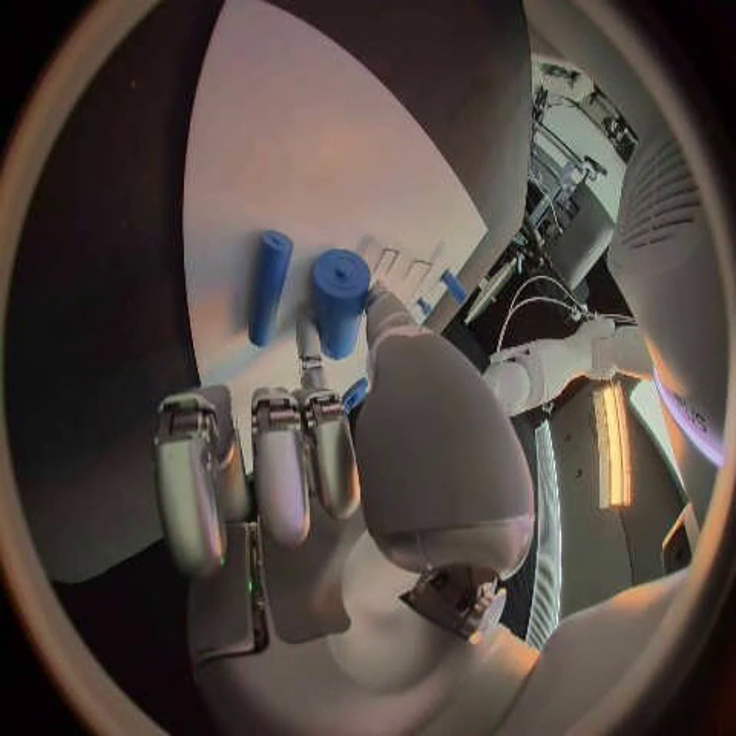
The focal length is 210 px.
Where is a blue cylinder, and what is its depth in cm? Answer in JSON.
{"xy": [275, 256], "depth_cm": 7.5}
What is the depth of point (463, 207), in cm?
17.3
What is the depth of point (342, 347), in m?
0.143
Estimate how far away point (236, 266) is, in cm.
7.9
